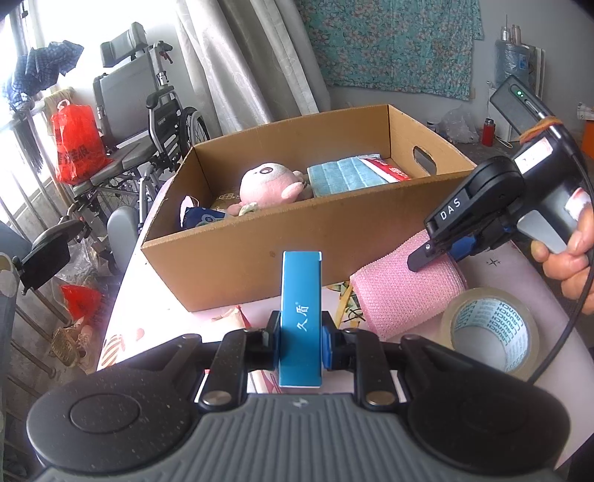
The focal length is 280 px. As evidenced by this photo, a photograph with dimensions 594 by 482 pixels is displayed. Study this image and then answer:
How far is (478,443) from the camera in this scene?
0.04m

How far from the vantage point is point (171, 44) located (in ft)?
3.50

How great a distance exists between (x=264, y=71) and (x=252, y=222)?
805 mm

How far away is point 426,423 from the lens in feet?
0.15

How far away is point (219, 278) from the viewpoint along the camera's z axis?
0.29 m

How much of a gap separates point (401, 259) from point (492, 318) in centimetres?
11.5

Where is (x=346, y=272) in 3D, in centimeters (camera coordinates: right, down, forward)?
(5.4, 2.2, 30.7)

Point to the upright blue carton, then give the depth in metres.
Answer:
(300, 315), 0.126 metres

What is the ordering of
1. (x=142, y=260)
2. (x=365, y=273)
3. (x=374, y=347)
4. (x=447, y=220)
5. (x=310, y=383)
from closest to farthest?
(x=374, y=347), (x=310, y=383), (x=447, y=220), (x=365, y=273), (x=142, y=260)

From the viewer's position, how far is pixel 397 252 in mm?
279

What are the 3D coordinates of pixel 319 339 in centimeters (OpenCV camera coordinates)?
(0.9, 3.9, 12.0)

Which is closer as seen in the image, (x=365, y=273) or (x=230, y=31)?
(x=365, y=273)

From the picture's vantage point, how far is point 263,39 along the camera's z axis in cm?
71.5

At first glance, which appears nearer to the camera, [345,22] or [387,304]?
[387,304]

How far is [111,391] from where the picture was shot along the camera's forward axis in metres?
0.05

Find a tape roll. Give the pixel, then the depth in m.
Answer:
(490,330), 0.229 m

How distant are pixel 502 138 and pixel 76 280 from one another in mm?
2703

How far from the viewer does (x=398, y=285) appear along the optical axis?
0.25 metres

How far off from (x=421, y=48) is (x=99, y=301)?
2130mm
